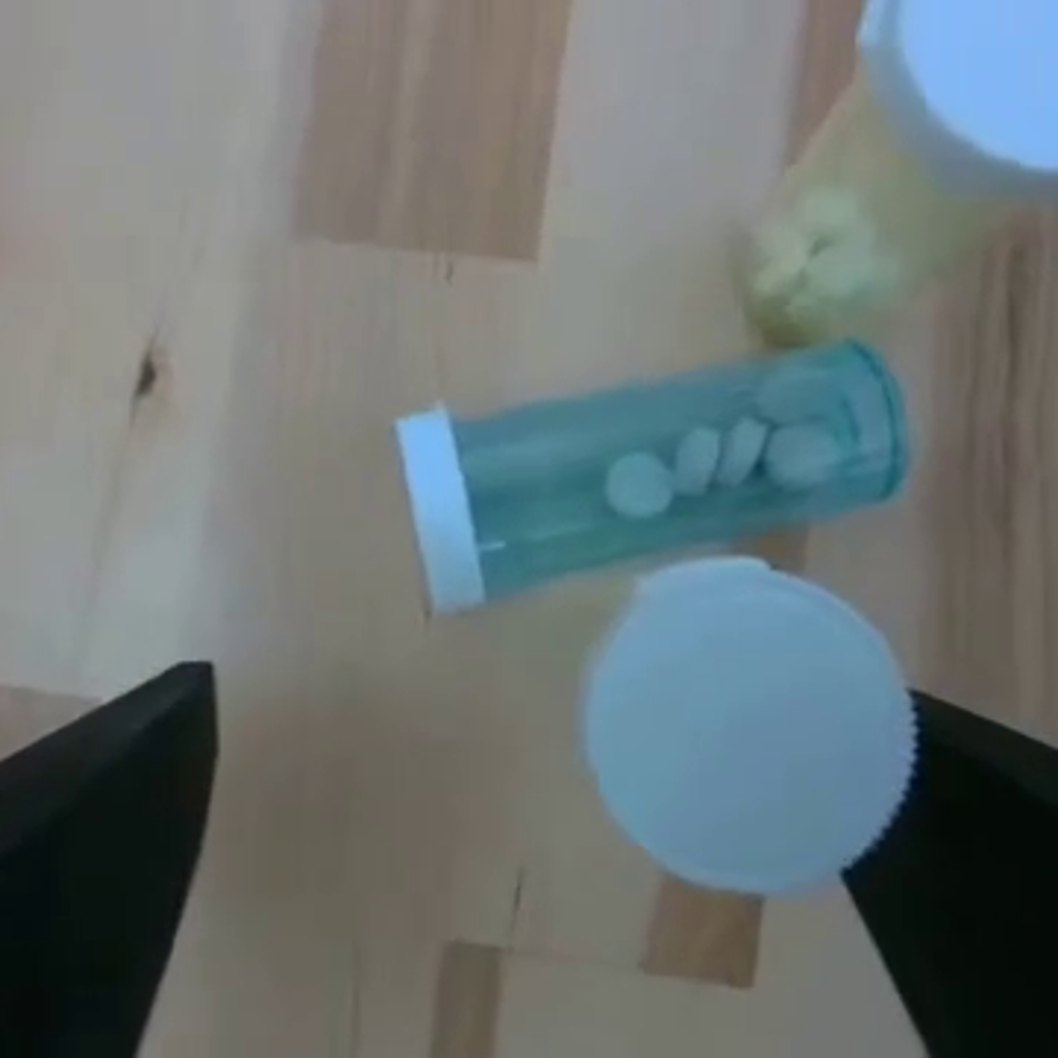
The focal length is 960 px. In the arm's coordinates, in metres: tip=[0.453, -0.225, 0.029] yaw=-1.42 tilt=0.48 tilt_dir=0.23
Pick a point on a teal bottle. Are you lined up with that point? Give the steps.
Teal bottle: at (662, 504)
Spot straight below the gripper: (496, 695)
Gap right in the picture ~ 0.022 m
Gap up in the picture ~ 0.026 m
Picture right, in the arm's axes = (cos(yaw), sin(yaw)) = (cos(-1.42), sin(-1.42)) = (0.150, -0.989)
Picture up, in the arm's axes = (-sin(yaw), cos(yaw)) = (0.989, 0.150)
Move = gap right * picture right + gap up * picture up = 0.022 * (0.150, -0.989) + 0.026 * (0.989, 0.150) = (0.029, -0.018) m
Target = tip + move = (0.453, -0.225) + (0.029, -0.018) = (0.482, -0.243) m
Distance to move = sqrt(0.029**2 + (-0.018)**2) = 0.034 m
Lined up (within 0.02 m)? 0.034 >= 0.02, so no
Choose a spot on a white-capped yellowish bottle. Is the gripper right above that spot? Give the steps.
White-capped yellowish bottle: at (750, 730)
Spot straight below the gripper: (496, 695)
Gap right in the picture ~ 0.016 m
Gap up in the picture ~ 0.001 m
Picture right, in the arm's axes = (cos(yaw), sin(yaw)) = (cos(-1.42), sin(-1.42)) = (0.150, -0.989)
Picture up, in the arm's axes = (-sin(yaw), cos(yaw)) = (0.989, 0.150)
Move = gap right * picture right + gap up * picture up = 0.016 * (0.150, -0.989) + 0.001 * (0.989, 0.150) = (0.003, -0.016) m
Target = tip + move = (0.453, -0.225) + (0.003, -0.016) = (0.456, -0.241) m
Distance to move = sqrt(0.003**2 + (-0.016)**2) = 0.016 m
Lined up (within 0.02 m)? 0.016 < 0.02, so yes
